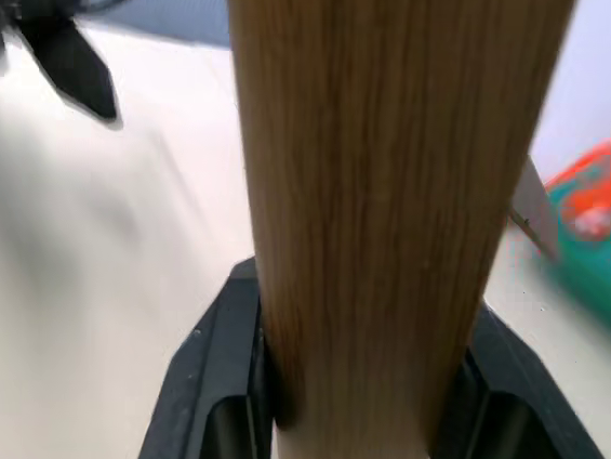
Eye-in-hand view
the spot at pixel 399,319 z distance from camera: 56 mm.
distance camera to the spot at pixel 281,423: 72 mm.
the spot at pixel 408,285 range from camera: 54 mm.
